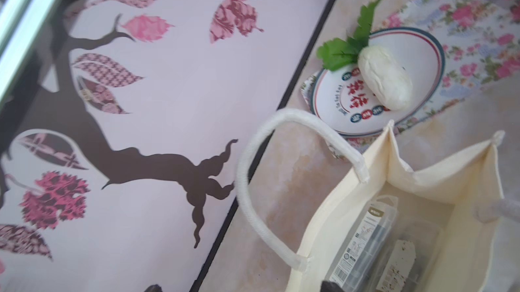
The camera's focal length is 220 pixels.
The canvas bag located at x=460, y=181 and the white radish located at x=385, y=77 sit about 18.6 cm from each other.
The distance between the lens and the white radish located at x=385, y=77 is 33.4 cm.
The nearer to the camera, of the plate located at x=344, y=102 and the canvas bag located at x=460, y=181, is the canvas bag.
